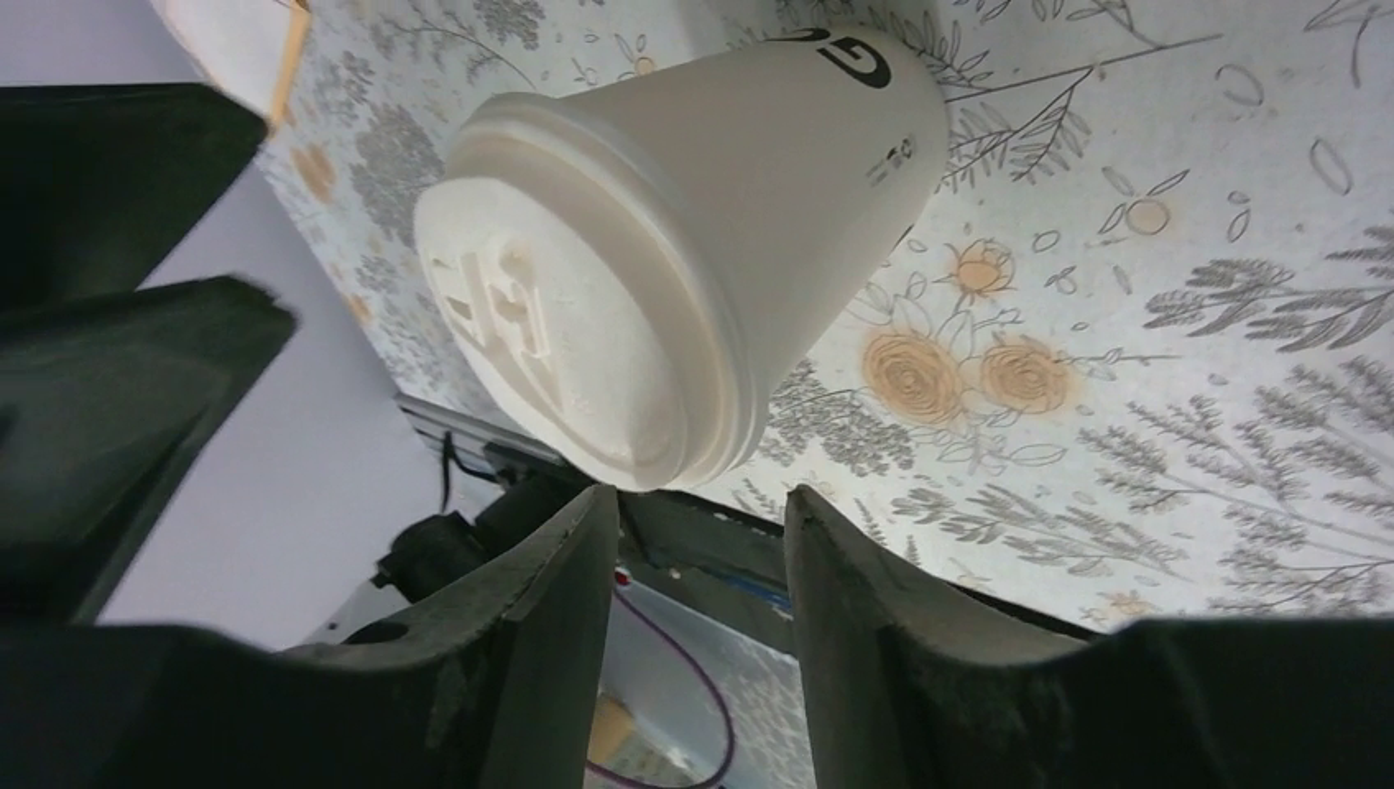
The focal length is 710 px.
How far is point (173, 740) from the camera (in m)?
0.032
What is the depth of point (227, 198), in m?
0.635
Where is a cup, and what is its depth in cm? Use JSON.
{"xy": [664, 214], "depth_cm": 12.1}
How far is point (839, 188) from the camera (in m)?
0.153
